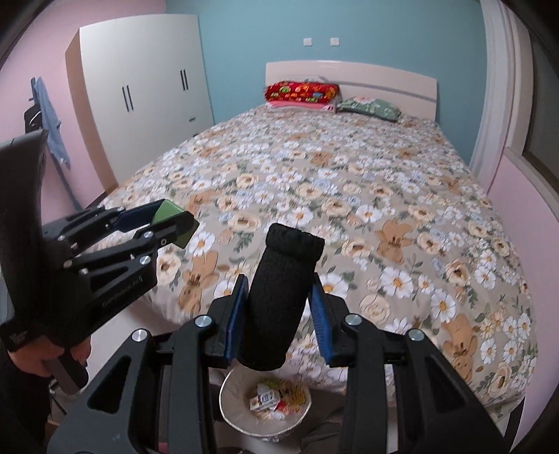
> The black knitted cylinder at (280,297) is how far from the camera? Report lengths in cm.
10 cm.
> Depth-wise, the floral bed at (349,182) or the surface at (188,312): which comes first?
The surface at (188,312).
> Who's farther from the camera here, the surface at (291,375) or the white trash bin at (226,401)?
The white trash bin at (226,401).
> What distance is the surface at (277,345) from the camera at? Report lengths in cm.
10 cm.
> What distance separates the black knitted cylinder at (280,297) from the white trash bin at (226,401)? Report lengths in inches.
24 in.
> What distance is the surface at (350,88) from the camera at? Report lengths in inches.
65 in.
